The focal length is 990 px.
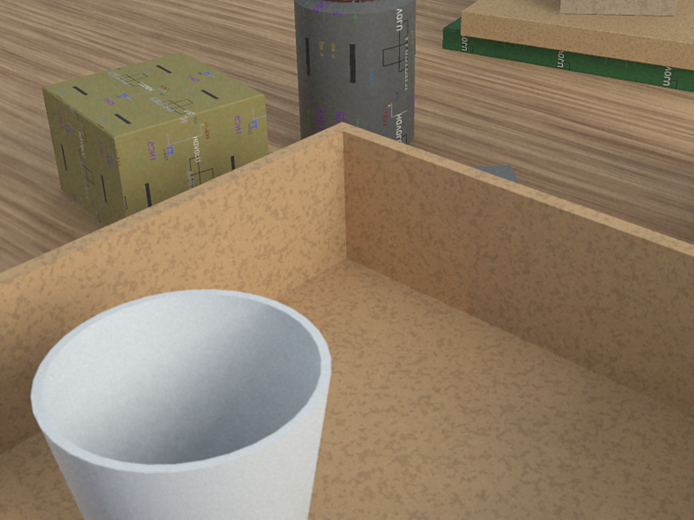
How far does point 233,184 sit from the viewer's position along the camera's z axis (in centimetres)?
43.7

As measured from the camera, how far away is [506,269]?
44.1cm

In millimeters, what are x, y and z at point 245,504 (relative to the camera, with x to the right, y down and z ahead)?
(-29, 69, 278)

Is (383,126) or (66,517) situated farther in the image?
(383,126)

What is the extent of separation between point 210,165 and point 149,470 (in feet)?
0.99

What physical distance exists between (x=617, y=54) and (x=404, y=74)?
20.7 cm

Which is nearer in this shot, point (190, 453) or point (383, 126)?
point (190, 453)

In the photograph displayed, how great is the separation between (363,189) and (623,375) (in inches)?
6.05

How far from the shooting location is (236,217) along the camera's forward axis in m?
0.45

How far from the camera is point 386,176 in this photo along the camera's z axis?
47.1 centimetres

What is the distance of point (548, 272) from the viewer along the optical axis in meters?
0.42

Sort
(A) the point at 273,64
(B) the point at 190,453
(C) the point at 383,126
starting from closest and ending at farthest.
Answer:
(B) the point at 190,453, (C) the point at 383,126, (A) the point at 273,64

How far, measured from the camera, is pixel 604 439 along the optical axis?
1.285 feet

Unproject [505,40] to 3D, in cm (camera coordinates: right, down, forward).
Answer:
(12.2, -16.9, 76.0)

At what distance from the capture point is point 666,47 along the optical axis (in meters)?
0.70

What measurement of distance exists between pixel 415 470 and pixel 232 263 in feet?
0.44

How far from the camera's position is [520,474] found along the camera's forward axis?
0.38m
